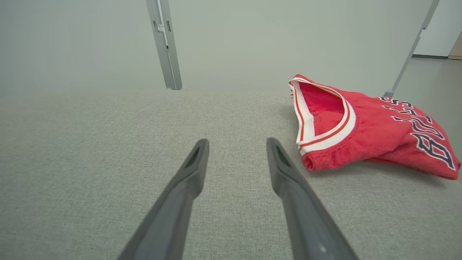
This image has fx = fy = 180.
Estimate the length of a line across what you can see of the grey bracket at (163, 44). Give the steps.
Physical size ≈ 7.7 cm
Edges: (155, 46), (174, 42)
Apparent size = sqrt((174 - 155)^2 + (46 - 42)^2) = 19 px
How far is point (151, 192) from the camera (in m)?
0.203
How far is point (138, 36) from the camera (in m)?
0.684
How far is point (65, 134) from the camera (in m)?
0.290
